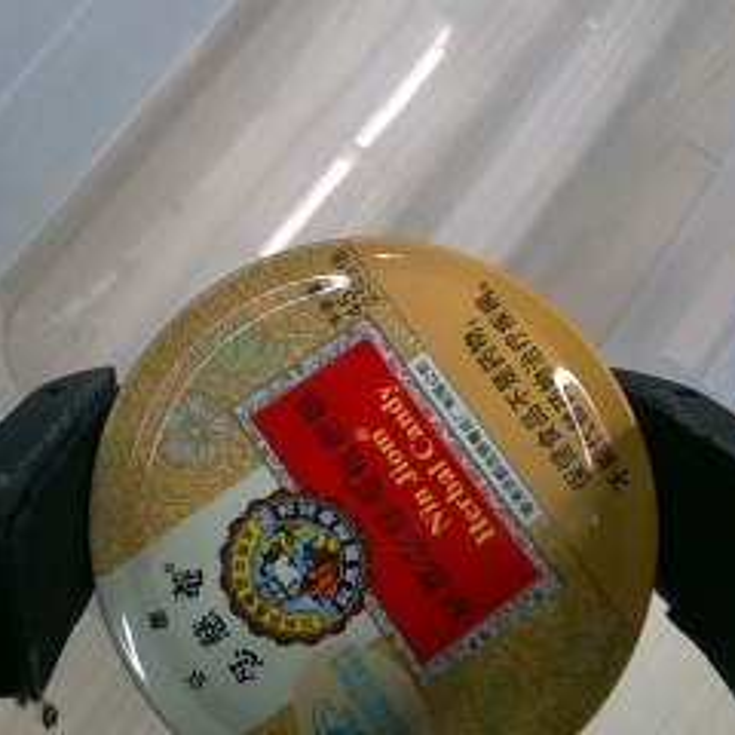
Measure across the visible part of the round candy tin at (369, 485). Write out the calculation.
Physical size ≈ 6.6 cm
Endpoints: (96, 485), (650, 485)
Size in the image = 650 - 96 = 554 px
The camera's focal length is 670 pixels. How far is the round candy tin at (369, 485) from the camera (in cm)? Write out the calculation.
Depth = focal length × physical size / size in the image = 670 × 6.6 / 554 = 8.0 cm
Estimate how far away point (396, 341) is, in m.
0.080
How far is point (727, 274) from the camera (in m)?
0.229
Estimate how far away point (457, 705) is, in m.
0.075
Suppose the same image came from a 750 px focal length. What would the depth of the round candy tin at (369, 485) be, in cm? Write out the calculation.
Depth = focal length × physical size / size in the image = 750 × 6.6 / 554 = 8.9 cm
